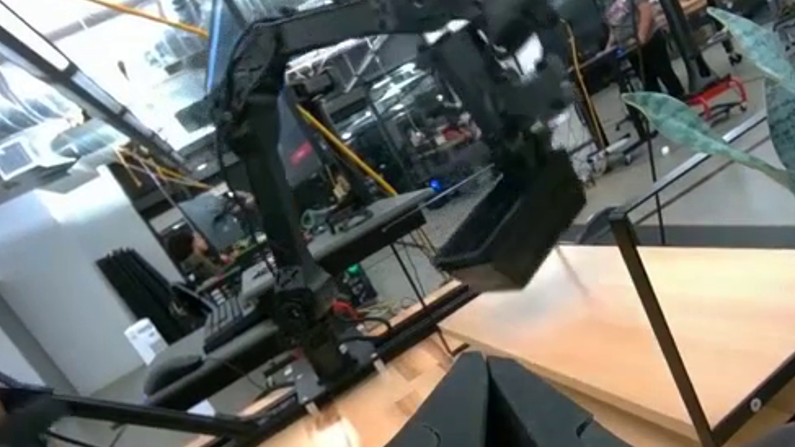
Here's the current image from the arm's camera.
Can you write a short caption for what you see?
A black robot arm holds a dark bin over a wooden table in a busy workshop.
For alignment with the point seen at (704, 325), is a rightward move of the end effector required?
Yes
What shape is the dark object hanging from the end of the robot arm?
It is a rectangular box shape, like an open bin.
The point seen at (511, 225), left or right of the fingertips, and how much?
Approximately 6.4 centimetres right.
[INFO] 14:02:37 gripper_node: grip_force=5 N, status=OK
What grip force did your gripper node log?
5 N
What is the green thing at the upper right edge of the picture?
It is a plant with long, pointed leaves.
